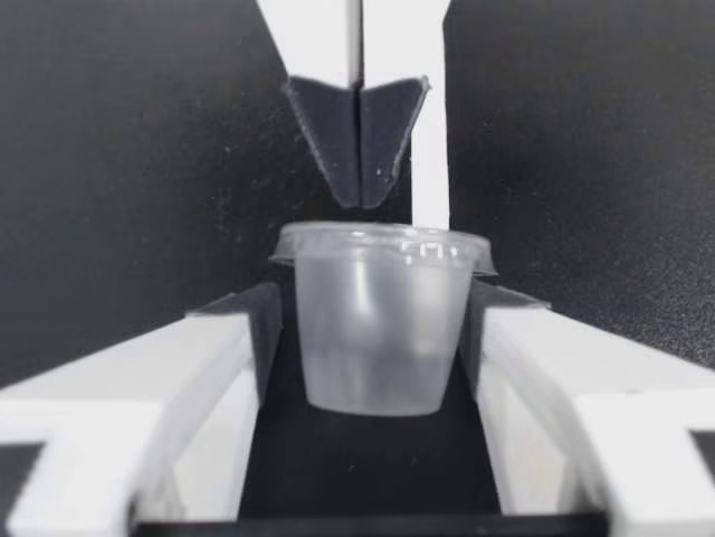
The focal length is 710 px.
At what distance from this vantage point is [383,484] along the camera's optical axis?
14.7 centimetres

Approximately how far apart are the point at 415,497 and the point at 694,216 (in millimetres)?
91

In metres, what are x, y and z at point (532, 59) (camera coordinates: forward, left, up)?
(0.185, -0.040, 0.053)

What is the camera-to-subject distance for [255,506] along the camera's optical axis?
0.146 m

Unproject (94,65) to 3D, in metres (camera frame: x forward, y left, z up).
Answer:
(0.190, 0.076, 0.053)

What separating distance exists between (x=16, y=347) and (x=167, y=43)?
88 millimetres

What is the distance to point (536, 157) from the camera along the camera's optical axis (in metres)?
0.174

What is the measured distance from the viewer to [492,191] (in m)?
0.171

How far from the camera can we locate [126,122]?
0.183 meters

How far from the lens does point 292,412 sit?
15.3 cm

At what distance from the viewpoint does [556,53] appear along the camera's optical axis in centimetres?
18.5

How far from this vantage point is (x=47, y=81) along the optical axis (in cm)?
18.9

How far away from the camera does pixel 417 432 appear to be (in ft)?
0.493

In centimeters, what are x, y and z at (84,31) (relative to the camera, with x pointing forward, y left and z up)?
(19.5, 8.1, 6.4)

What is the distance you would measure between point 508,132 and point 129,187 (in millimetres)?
95

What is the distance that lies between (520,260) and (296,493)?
7.1cm

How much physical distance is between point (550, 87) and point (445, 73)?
0.027 meters
